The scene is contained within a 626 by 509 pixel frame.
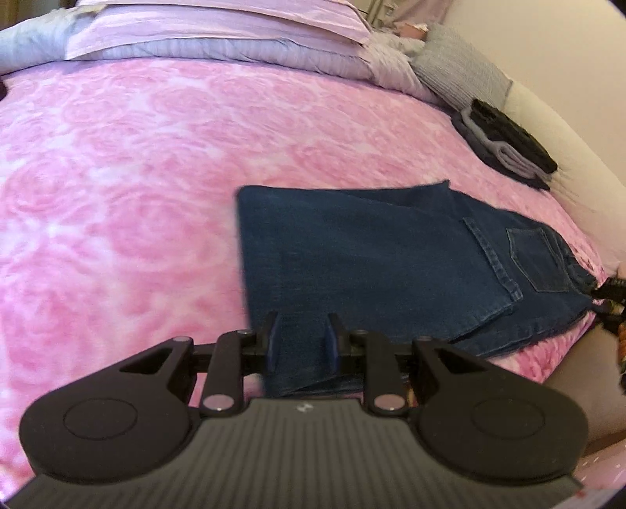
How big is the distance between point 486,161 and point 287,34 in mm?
577

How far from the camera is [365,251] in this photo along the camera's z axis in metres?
0.249

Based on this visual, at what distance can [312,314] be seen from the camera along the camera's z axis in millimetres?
192

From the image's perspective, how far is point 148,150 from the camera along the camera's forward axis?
0.281 metres

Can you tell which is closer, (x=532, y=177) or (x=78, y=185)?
(x=78, y=185)

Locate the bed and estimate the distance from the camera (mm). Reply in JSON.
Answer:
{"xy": [117, 176], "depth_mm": 242}

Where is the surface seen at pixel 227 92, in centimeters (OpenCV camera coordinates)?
(-13.4, -27.3, 43.0)

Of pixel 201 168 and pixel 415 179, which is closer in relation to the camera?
pixel 201 168

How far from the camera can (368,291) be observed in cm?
22.4

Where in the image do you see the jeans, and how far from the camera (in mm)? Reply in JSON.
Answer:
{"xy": [372, 266], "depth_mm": 241}

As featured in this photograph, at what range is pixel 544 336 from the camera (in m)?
0.254

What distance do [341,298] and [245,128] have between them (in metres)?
0.272

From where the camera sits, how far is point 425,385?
2.91 inches

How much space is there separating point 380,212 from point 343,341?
0.654 ft

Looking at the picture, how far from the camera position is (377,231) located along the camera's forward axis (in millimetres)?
267

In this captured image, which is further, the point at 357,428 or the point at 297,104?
the point at 297,104

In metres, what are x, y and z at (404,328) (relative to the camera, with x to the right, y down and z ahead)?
(0.075, 0.057, 0.209)

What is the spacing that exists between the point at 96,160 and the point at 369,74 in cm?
72.4

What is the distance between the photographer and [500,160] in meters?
0.617
